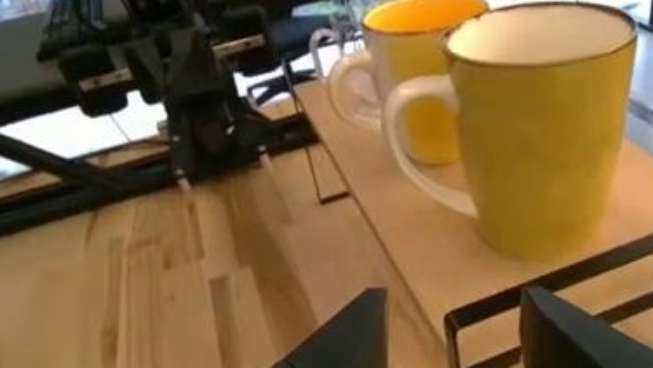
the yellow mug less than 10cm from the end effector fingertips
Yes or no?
no
